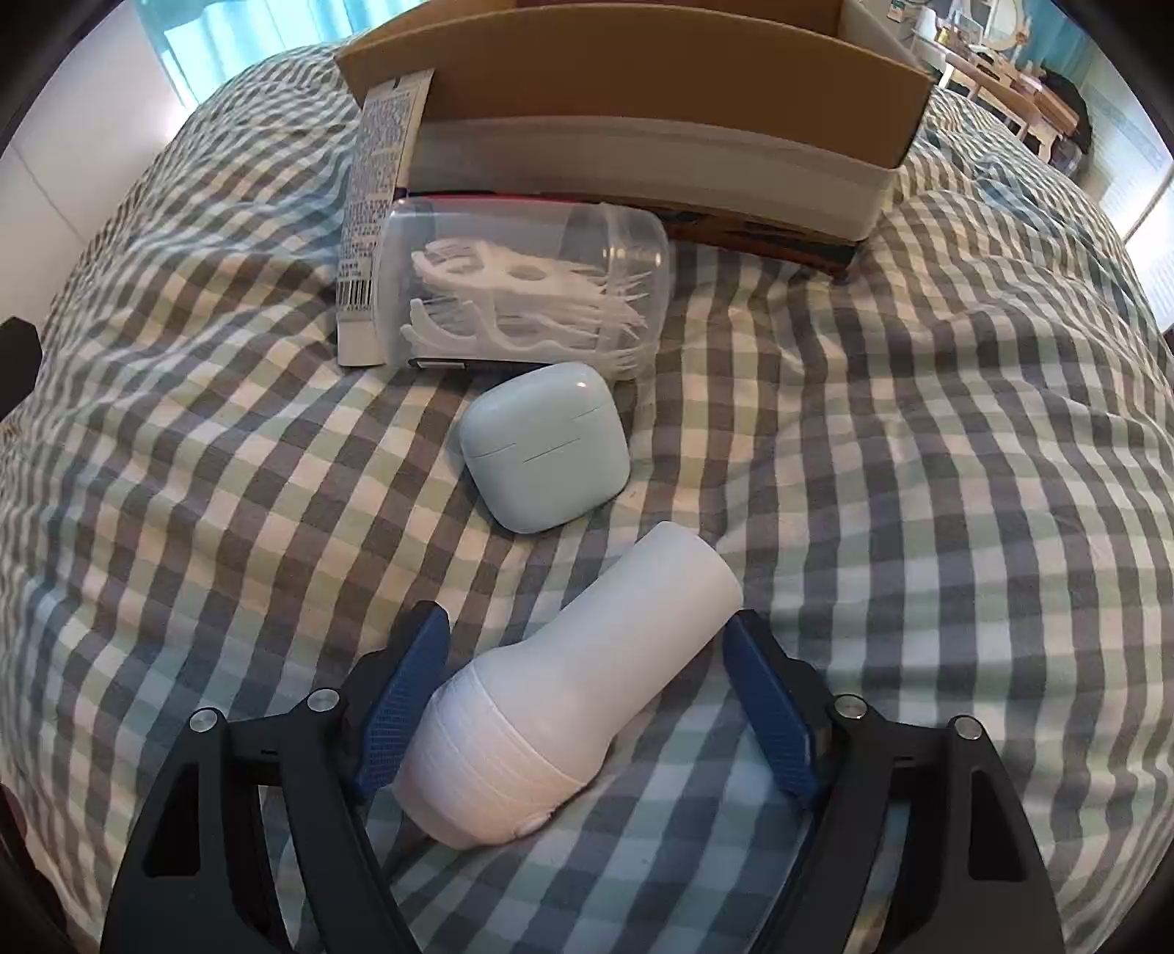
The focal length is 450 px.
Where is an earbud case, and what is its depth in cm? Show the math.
Position in the image: (547, 448)
Endpoints: (473, 481), (618, 414)
Apparent size = √((618 − 473)² + (481 − 414)²) = 160 px
Physical size ≈ 5.0 cm
Depth = focal length × physical size / apparent size = 450 × 5.0 / 160 = 14.1 cm
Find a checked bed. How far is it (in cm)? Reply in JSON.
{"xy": [918, 441], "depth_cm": 11.1}
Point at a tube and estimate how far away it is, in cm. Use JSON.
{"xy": [378, 221], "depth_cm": 12.2}
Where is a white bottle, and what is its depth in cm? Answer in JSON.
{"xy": [580, 676], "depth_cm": 9.1}
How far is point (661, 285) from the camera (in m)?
0.142
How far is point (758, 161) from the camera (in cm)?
12.3
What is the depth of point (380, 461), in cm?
12.6
